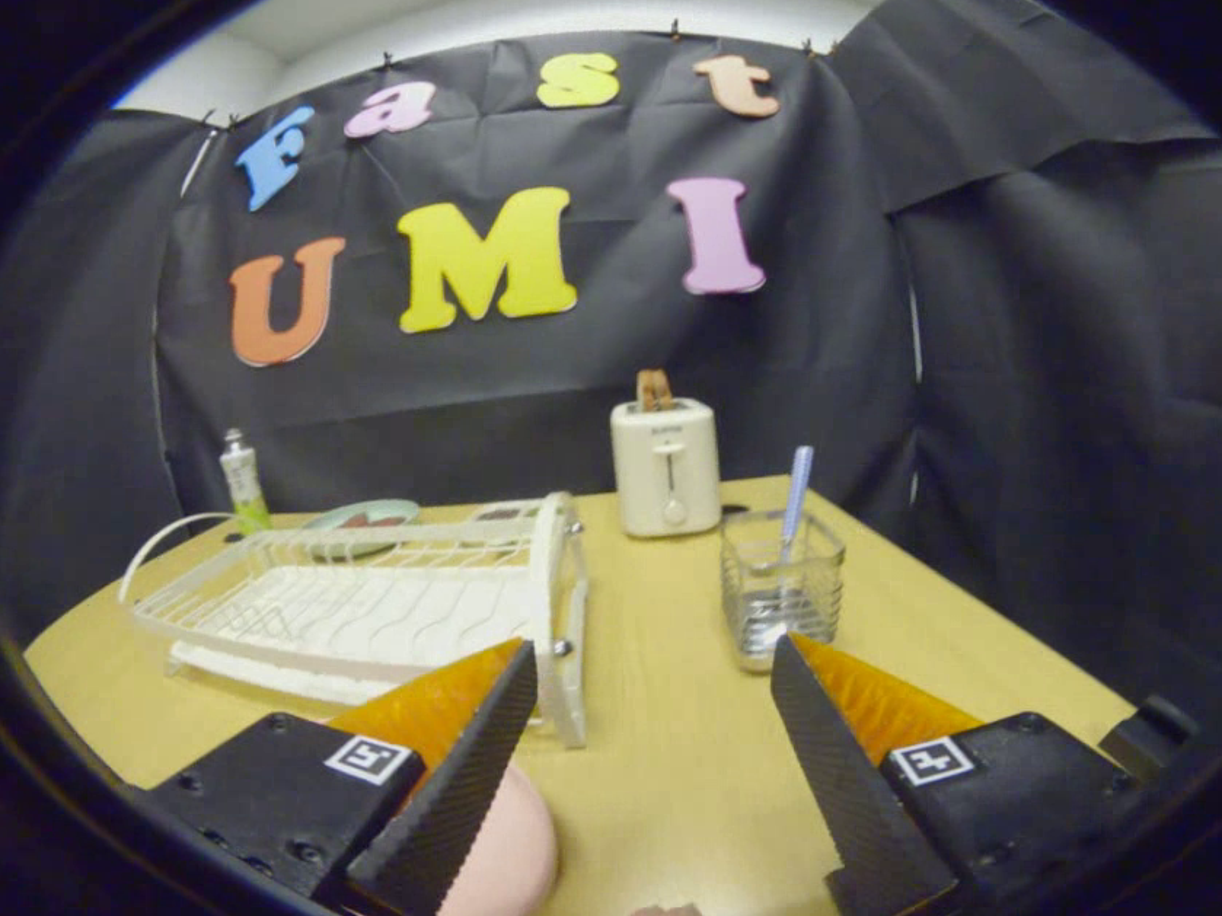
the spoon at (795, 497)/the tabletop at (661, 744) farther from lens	spoon
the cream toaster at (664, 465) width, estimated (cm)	11.7
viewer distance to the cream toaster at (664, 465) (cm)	53.7
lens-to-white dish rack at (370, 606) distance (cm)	35.6
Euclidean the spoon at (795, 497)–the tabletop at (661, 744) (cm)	20.7
